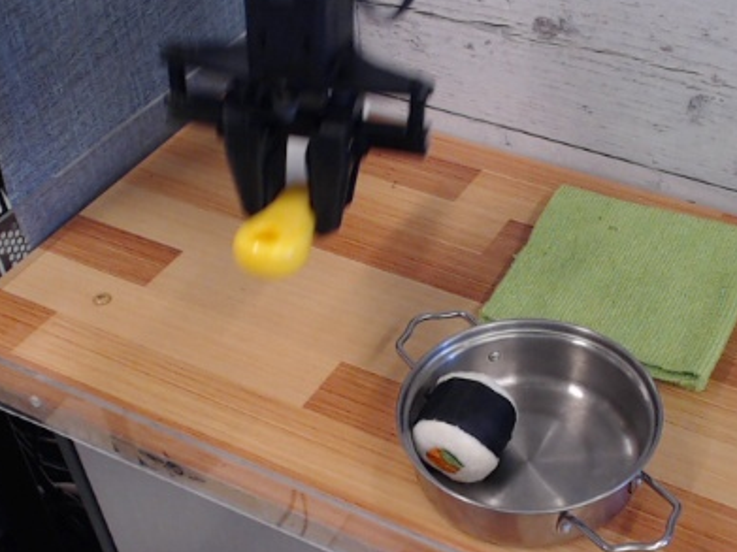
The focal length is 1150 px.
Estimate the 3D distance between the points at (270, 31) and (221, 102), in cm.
4.5
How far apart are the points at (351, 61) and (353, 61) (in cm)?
0.1
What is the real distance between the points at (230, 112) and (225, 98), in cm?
0.8
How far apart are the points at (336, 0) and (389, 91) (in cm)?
3.8
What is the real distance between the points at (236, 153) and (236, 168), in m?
0.007
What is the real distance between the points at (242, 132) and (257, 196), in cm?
2.8
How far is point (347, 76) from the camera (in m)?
0.42
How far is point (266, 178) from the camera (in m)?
0.46
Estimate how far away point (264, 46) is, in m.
0.41
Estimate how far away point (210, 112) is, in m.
0.44
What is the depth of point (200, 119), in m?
0.44
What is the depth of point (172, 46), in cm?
43.4
